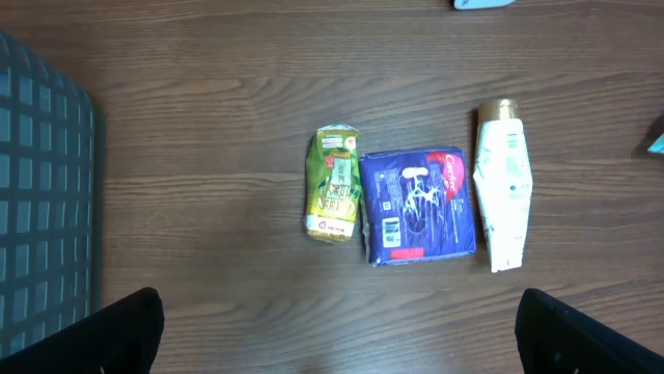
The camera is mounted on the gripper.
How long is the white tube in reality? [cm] 20.4
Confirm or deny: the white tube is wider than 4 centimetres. Yes.
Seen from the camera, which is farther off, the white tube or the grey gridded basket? white tube
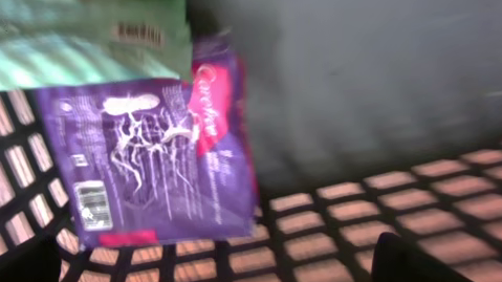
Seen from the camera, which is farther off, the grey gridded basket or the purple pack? grey gridded basket
